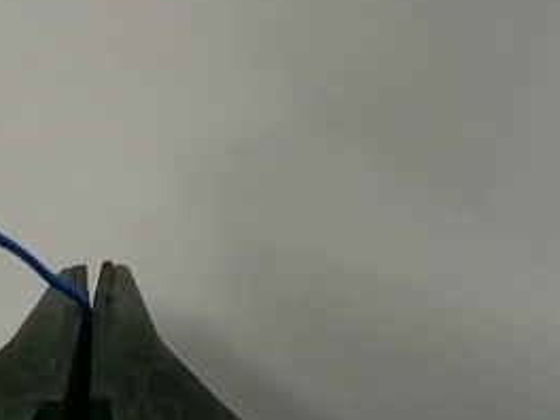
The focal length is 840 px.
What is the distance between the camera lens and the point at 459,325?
0.168 meters

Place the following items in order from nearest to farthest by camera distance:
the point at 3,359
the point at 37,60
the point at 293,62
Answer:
the point at 3,359 → the point at 293,62 → the point at 37,60

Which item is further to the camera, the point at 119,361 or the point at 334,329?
the point at 334,329

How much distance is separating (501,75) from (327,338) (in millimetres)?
62

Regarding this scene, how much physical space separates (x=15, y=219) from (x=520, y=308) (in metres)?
0.125

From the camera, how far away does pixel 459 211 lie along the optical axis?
0.169 m

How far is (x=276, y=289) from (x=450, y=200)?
0.041 m

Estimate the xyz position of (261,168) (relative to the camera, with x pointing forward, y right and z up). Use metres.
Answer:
(0.187, -0.004, 0.009)

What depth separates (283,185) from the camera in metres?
0.184

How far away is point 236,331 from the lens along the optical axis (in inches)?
7.35

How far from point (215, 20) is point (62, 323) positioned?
0.339 feet

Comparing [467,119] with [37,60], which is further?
[37,60]

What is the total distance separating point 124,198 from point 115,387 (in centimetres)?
11.6

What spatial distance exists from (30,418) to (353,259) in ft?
0.345

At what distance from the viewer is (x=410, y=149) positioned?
17.3cm

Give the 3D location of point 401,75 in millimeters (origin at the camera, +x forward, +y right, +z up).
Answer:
(175, 24, 27)

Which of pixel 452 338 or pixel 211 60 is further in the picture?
pixel 211 60

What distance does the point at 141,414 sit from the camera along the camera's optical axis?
0.268 feet

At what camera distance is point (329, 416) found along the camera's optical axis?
0.177 meters

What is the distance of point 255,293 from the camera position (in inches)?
7.29

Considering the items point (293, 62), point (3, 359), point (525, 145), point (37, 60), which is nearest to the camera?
point (3, 359)

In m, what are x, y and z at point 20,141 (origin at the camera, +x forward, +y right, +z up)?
(0.217, -0.069, 0.018)

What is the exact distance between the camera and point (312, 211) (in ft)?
0.594
